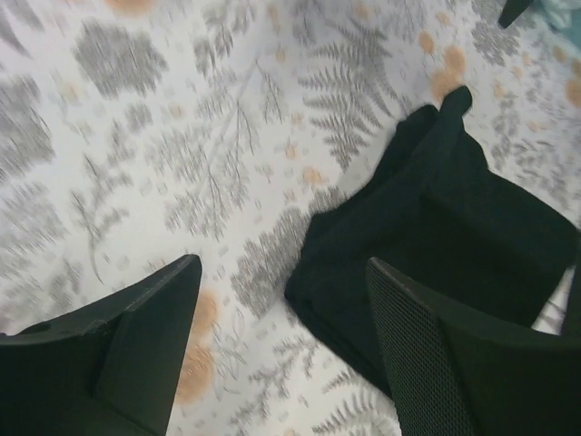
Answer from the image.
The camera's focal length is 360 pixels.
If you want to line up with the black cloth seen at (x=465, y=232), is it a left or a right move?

right

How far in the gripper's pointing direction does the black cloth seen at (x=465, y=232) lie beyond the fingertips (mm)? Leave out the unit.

108

